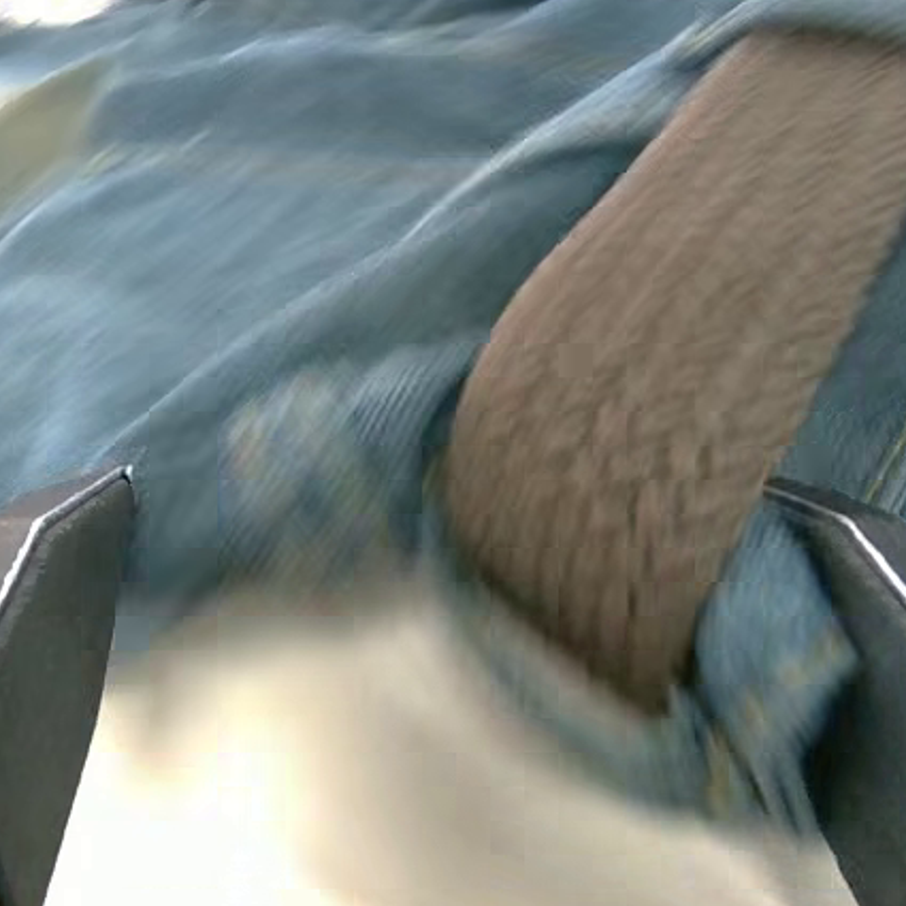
Width of the strap at pixel (x=640, y=386) please. Give it in centimeters.
=> ~3.3 cm
What's the depth to the strap at pixel (x=640, y=386), in centimeters?
=> ~8.4 cm
